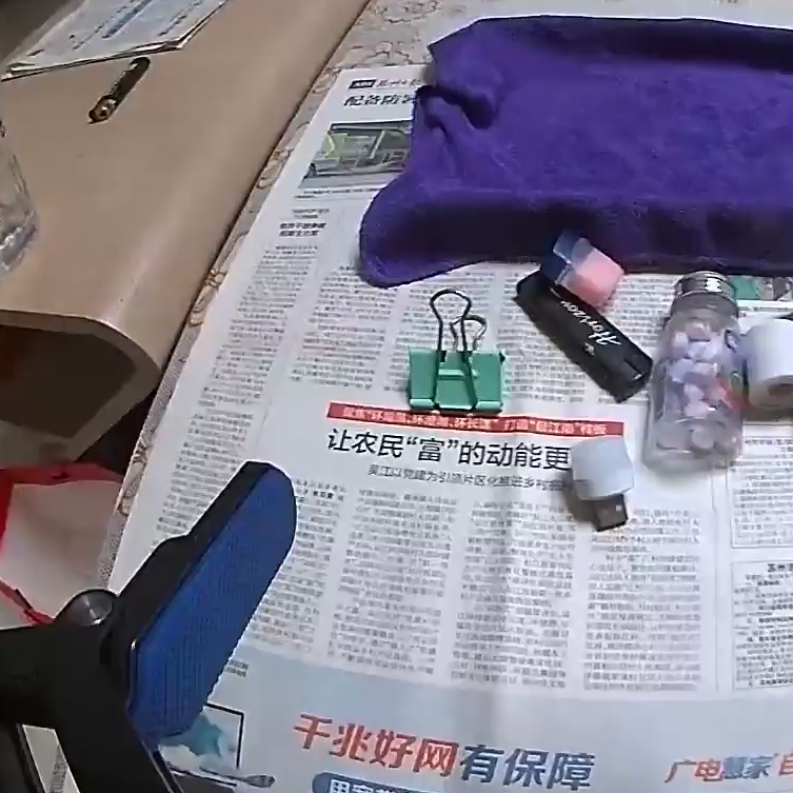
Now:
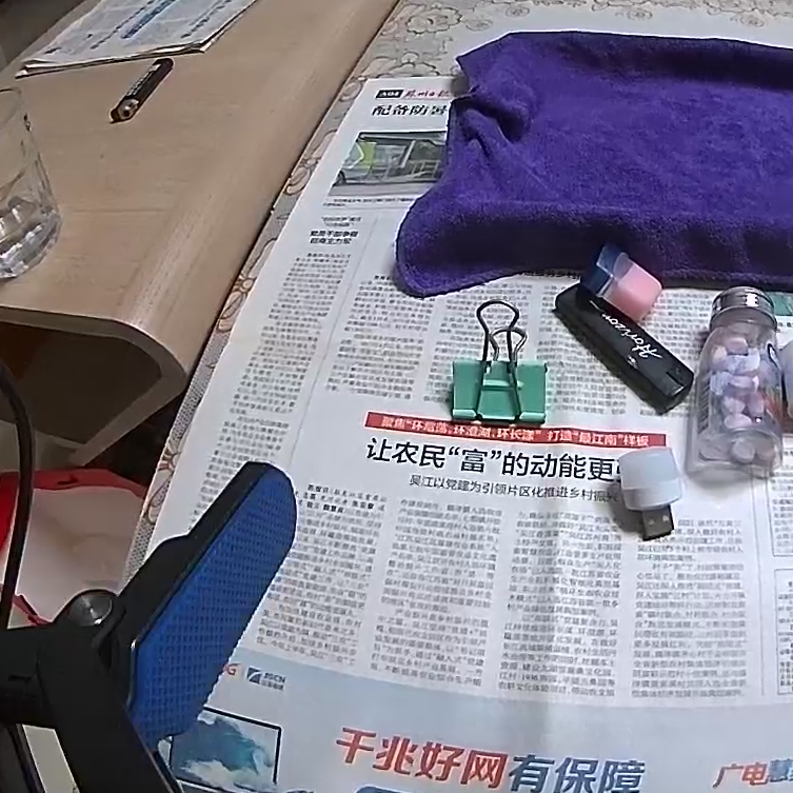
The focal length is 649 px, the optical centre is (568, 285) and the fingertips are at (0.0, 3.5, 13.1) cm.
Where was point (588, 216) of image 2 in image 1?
[547, 202]
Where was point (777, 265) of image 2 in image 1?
[744, 249]
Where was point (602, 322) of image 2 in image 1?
[561, 309]
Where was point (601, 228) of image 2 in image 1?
[561, 213]
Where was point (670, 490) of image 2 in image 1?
[623, 479]
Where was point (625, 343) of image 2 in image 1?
[583, 331]
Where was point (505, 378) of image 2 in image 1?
[460, 367]
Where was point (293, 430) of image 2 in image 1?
[257, 421]
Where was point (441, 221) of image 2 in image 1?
[402, 210]
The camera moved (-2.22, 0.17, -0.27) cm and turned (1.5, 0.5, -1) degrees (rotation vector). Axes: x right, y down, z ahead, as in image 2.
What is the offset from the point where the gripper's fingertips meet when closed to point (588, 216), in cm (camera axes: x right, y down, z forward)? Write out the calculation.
In image 1: (547, 202)
Lens distortion: small
Corrected for the turn = (547, 202) rotated by (-1.5, -0.5, 1) degrees = (543, 219)
Parallax in x = 543 - 588 = -45 px
Pixels from centre = 543 - 568 = -25 px
Depth = (focal length * move right - pixels from centre * move ahead) / parallax = (649 * (-2.22) - (-25) * (-0.27)) / (-45) = (-1440.78 - 6.75) / (-45) = -1447.53 / (-45) = 32.2 cm
Right of the camera = (x - centre x) * depth / focal length = (588 - 568) * 32.2 / 649 = 1.0 cm
Down from the camera = (y - centre y) * depth / focal length = (216 - 285) * 32.2 / 649 = -3.4 cm
Offset = (right, down, depth) - fingertips = (1.0, -3.4, 32.2) - (0.0, 3.5, 13.1) = (1.0, -6.9, 19.1) cm
Between the fingers? no
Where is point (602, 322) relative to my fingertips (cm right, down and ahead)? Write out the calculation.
In image 1: (561, 309)
Lens distortion: small
Corrected for the turn = (561, 309) rotated by (-1.5, -0.5, 1) degrees = (555, 326)
Parallax in x = 555 - 602 = -47 px
Pixels from centre = 555 - 568 = -13 px
Depth = (focal length * move right - pixels from centre * move ahead) / parallax = (649 * (-2.22) - (-13) * (-0.27)) / (-47) = (-1440.78 - 3.51) / (-47) = -1444.29 / (-47) = 30.7 cm
Right of the camera = (x - centre x) * depth / focal length = (602 - 568) * 30.7 / 649 = 1.6 cm
Down from the camera = (y - centre y) * depth / focal length = (322 - 285) * 30.7 / 649 = 1.8 cm
Offset = (right, down, depth) - fingertips = (1.6, 1.8, 30.7) - (0.0, 3.5, 13.1) = (1.6, -1.7, 17.6) cm
Between the fingers? no
